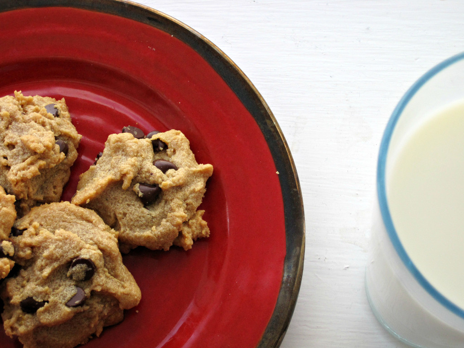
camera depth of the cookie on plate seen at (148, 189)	0.25 metres
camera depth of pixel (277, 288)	0.25 metres
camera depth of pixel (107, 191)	0.26 metres
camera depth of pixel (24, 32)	0.27 metres
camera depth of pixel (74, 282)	0.24 metres
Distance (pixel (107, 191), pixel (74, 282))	0.04 metres
